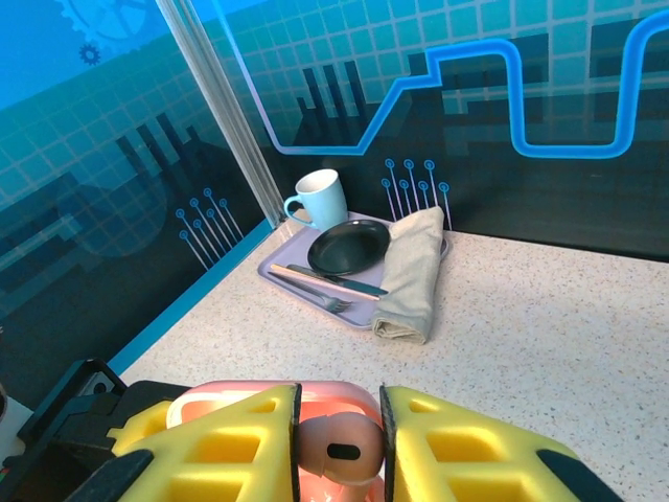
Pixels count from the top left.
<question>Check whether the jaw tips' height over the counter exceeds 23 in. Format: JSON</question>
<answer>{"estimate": false}</answer>
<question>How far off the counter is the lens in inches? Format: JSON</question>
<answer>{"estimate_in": 17.0}</answer>
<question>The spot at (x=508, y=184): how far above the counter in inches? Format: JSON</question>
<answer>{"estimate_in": 3.8}</answer>
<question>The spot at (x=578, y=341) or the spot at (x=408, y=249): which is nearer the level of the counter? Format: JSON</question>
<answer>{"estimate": "spot at (x=578, y=341)"}</answer>
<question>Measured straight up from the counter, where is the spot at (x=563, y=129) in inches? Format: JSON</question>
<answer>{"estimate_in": 7.0}</answer>
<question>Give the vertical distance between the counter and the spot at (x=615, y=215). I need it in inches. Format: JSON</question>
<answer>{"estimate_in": 2.3}</answer>
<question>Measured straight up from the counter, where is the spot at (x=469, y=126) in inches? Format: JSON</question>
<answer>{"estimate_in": 7.3}</answer>
